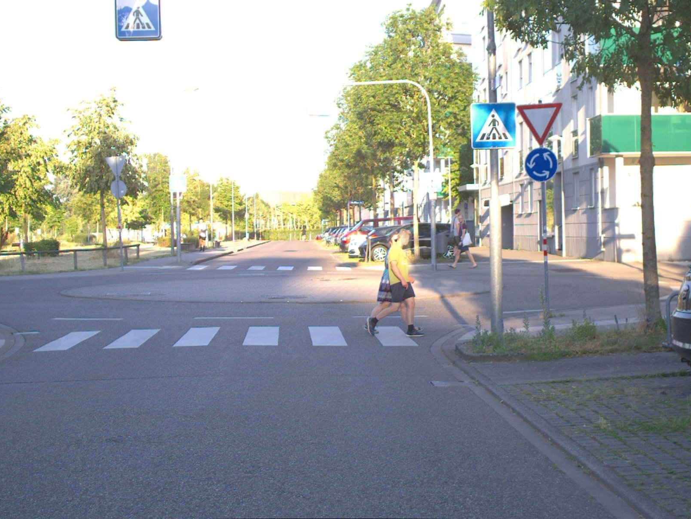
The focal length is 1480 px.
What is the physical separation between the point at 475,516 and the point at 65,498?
97.4 inches

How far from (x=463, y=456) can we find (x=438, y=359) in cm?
876

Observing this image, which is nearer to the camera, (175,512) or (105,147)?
(175,512)

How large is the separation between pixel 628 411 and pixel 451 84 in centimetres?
4045

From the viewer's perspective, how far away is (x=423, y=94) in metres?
55.4

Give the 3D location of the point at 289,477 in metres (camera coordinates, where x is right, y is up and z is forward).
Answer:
(-0.36, -1.39, 9.55)

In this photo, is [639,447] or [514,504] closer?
[514,504]

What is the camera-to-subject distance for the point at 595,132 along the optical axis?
53448mm

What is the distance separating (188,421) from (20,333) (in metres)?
13.5

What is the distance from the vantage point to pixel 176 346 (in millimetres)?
21079

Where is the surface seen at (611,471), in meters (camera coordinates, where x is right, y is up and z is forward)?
(1.75, -1.38, 9.74)

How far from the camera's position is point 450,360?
1899 cm

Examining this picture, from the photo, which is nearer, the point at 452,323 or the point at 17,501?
the point at 17,501

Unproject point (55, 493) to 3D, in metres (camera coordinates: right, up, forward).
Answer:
(-1.75, -1.40, 8.92)

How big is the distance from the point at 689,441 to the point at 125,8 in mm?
17452

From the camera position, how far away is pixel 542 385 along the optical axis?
49.5 feet

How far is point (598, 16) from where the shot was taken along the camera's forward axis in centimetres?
1758

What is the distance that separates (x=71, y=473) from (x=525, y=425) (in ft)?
14.0

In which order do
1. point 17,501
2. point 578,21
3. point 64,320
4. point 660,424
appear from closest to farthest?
point 17,501
point 660,424
point 578,21
point 64,320

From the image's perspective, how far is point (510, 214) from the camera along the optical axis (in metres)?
77.8

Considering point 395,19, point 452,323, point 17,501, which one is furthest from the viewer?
point 395,19

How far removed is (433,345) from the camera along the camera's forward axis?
21.5 meters

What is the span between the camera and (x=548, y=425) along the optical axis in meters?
12.1
